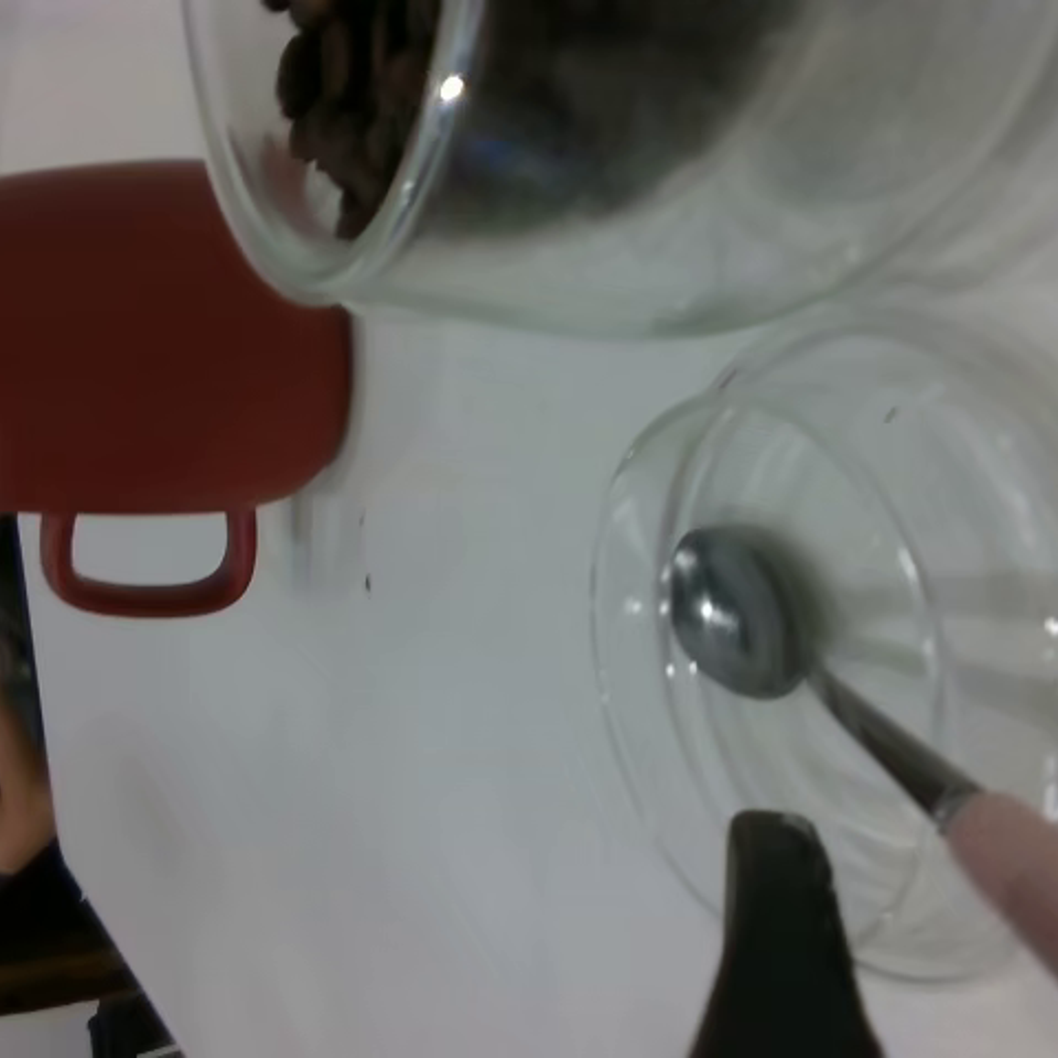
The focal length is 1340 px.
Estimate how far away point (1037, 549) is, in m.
0.165
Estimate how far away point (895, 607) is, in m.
0.187
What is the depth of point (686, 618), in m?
0.211
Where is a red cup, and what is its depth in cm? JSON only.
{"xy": [131, 373], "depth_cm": 31.9}
